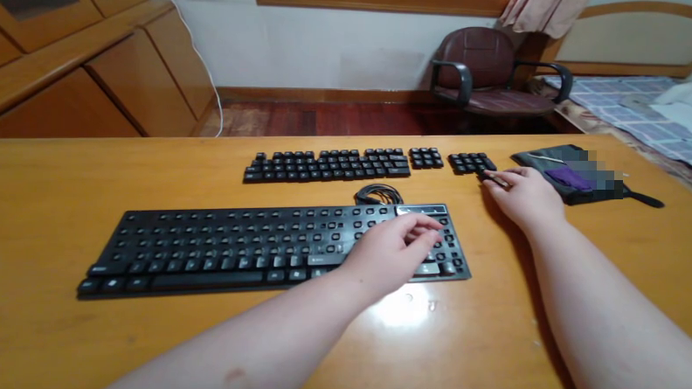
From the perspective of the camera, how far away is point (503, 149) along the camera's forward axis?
0.543m

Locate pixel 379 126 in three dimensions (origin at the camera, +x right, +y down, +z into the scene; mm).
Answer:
(218, -582, 1674)

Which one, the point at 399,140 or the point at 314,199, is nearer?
the point at 314,199

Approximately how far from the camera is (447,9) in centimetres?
120.1

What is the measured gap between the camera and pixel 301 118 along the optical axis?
163.5cm

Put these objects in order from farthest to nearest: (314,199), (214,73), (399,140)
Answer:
(214,73) → (399,140) → (314,199)

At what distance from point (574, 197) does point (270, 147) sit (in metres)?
0.530

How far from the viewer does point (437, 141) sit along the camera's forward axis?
53.1cm

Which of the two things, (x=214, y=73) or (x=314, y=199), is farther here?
(x=214, y=73)

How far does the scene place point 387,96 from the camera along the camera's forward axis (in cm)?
172.4

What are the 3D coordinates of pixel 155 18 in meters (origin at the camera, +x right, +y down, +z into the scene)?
(-0.781, -0.946, 0.949)

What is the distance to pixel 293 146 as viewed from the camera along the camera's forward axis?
1.619ft

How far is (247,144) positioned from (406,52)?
4.928 feet

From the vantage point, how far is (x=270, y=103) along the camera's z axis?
5.669 ft

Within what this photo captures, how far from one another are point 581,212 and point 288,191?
473 mm

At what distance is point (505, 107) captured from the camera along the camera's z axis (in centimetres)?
115.6

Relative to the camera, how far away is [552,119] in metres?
1.463

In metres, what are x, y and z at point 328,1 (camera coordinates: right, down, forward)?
(-0.090, -1.295, 1.141)

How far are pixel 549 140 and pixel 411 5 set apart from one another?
1.297 meters

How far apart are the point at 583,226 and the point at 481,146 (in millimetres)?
238

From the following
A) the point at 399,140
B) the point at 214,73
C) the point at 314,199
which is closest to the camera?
the point at 314,199

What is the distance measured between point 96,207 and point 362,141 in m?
0.417
